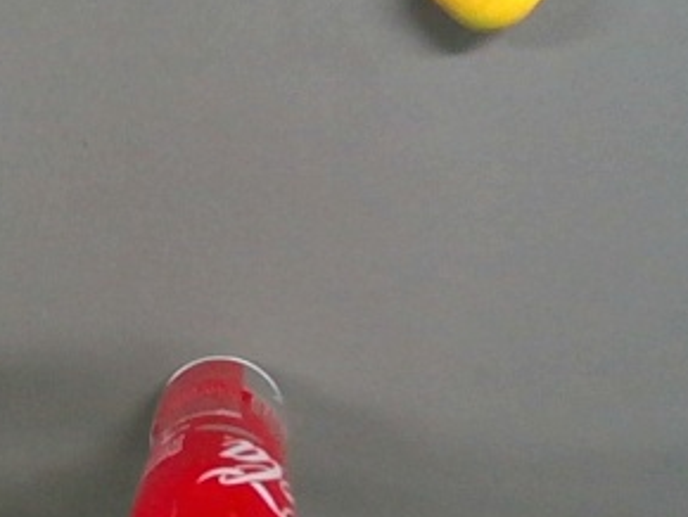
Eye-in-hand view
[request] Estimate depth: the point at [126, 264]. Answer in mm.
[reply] Roughly 357 millimetres from the viewpoint.
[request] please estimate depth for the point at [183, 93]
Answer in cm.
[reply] The depth is 34.7 centimetres.
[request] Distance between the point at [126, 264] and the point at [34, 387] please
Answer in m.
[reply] The distance is about 0.065 metres.
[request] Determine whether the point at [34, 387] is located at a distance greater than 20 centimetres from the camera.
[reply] yes
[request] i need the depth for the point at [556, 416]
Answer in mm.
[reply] Looks like 396 millimetres.
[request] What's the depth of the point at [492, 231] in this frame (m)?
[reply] Somewhere near 0.376 metres.
